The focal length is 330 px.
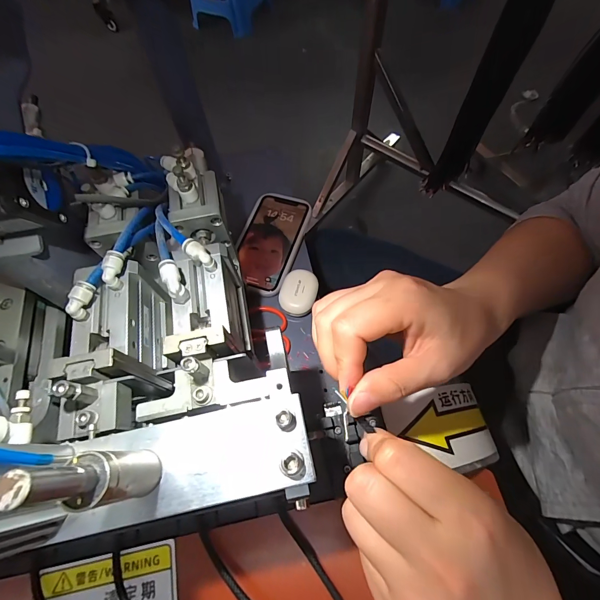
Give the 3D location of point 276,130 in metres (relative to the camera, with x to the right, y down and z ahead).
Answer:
(-0.141, -0.996, 1.942)

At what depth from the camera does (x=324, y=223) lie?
126.9 centimetres

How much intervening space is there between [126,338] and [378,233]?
118.0 cm

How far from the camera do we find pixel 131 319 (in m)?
0.245

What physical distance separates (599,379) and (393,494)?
15.2 centimetres

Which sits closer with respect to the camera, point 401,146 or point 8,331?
point 8,331

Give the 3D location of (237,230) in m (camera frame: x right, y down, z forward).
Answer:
(-0.089, -0.099, 0.471)

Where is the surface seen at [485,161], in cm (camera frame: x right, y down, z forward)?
(65.5, -49.0, 116.6)

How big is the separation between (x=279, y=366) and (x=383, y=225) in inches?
46.36

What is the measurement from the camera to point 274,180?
4.395 feet

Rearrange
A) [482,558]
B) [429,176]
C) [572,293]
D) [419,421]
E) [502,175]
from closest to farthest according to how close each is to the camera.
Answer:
[482,558], [419,421], [572,293], [429,176], [502,175]

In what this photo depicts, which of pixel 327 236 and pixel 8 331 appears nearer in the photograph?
pixel 8 331

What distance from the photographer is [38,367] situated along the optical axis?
0.894 feet

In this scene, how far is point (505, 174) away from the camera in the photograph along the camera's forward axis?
1197mm

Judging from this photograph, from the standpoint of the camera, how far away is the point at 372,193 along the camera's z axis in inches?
50.68

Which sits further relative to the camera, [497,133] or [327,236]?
[497,133]

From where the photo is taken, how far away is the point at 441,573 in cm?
12.2

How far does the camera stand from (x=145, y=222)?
29.2 centimetres

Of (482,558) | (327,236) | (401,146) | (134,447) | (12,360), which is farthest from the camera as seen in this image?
(401,146)

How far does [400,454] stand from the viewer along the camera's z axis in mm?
139

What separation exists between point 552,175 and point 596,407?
120.1cm

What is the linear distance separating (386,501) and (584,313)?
199mm

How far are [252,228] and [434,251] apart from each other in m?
1.020
